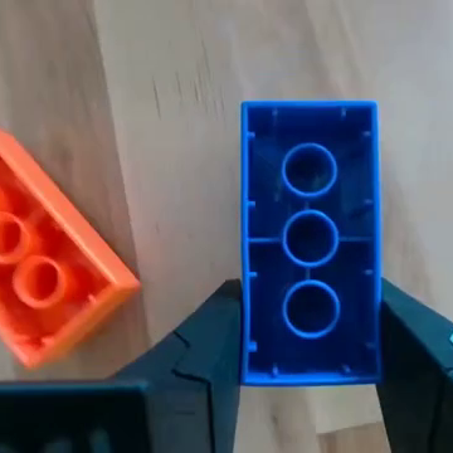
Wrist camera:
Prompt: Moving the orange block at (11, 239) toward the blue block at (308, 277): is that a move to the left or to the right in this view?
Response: right

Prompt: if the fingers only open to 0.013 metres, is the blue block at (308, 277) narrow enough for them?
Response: no

